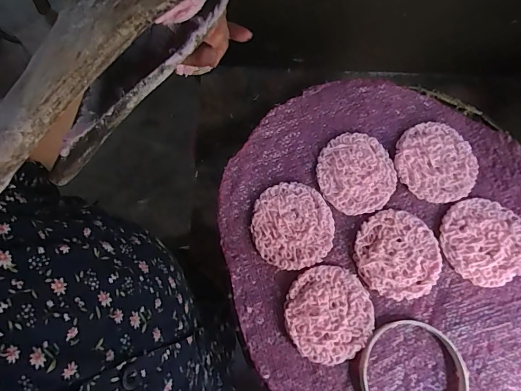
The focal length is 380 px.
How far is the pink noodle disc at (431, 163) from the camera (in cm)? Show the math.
Endpoints: (394, 164), (478, 164)
True span: about 8.6 cm
Apparent span = 478 - 394 = 84 px
Distance = focal length * true span / apparent span = 380 * 8.6 / 84 = 38.9 cm
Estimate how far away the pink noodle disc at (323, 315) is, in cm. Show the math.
Endpoints: (328, 265), (328, 366)
True span: about 9.0 cm
Apparent span = 366 - 265 = 101 px
Distance = focal length * true span / apparent span = 380 * 9.0 / 101 = 33.9 cm
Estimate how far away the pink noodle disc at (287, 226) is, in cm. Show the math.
Endpoints: (294, 182), (294, 271)
True span: about 8.5 cm
Apparent span = 271 - 182 = 89 px
Distance = focal length * true span / apparent span = 380 * 8.5 / 89 = 36.3 cm
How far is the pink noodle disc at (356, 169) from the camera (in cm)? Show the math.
Endpoints: (356, 132), (356, 215)
True span: about 8.4 cm
Apparent span = 215 - 132 = 83 px
Distance = focal length * true span / apparent span = 380 * 8.4 / 83 = 38.5 cm
